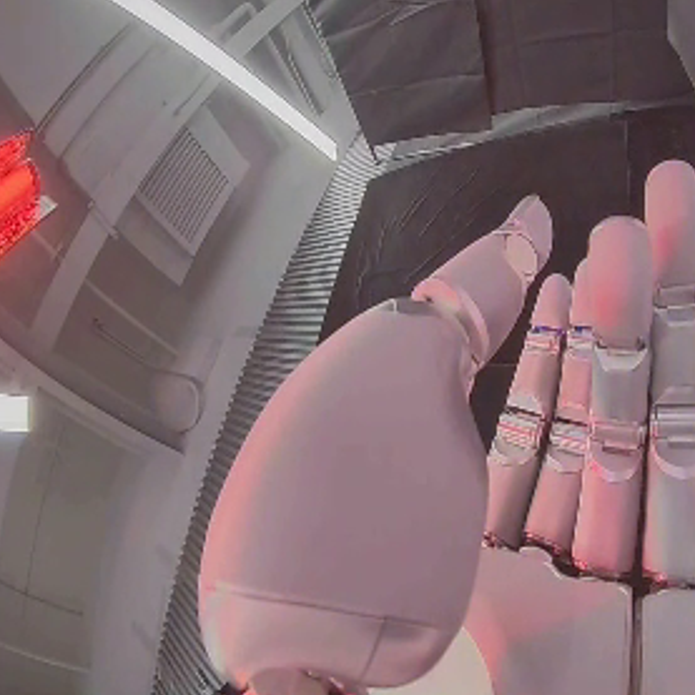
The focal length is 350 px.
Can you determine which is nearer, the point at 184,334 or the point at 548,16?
the point at 548,16

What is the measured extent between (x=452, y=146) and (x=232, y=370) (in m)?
1.304

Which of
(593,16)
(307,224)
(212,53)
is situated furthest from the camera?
(307,224)

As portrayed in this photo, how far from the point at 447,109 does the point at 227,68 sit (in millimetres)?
985

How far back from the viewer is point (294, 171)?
2.083 meters

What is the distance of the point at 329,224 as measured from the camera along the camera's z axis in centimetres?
170.1

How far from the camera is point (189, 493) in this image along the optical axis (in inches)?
58.50

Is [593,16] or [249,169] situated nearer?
[593,16]

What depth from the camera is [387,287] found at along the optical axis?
116.9 centimetres

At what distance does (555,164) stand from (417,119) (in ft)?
2.230

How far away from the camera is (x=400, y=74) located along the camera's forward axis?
127.9 centimetres

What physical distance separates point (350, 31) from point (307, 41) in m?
1.316

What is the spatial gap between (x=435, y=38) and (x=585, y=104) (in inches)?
24.68

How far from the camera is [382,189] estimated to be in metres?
1.524

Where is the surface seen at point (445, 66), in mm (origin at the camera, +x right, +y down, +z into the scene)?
(335, -909, 1162)

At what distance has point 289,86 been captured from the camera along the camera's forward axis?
225.0cm

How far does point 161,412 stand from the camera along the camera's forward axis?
1546 millimetres

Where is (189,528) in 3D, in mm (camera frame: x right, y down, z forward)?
(-735, 620, 1422)

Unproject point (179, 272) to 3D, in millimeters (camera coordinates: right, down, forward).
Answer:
(-852, -291, 1656)

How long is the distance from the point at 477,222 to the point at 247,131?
1598 millimetres

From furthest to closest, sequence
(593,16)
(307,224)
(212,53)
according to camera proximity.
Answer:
1. (307,224)
2. (212,53)
3. (593,16)

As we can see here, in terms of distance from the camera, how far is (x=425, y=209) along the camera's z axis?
1.248 metres
